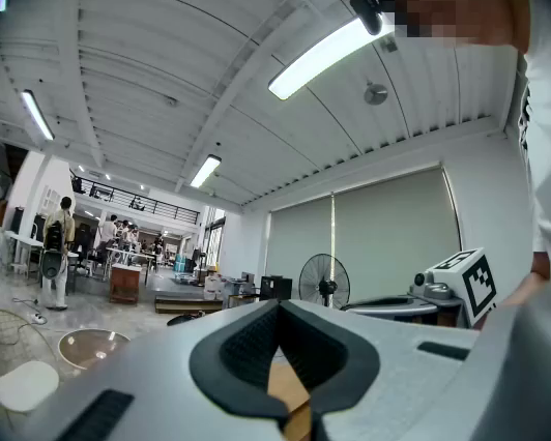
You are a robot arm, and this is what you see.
the point at (351, 116) or the point at (176, 230) farther away:
the point at (176, 230)
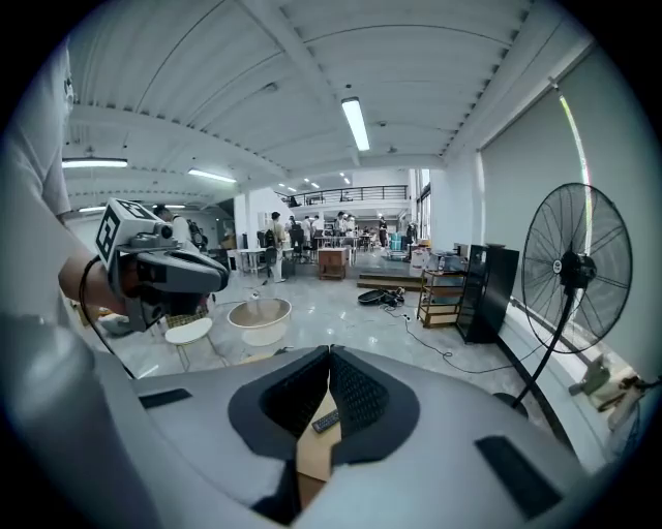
the point at (344, 195) or the point at (338, 172) farther away:
the point at (344, 195)
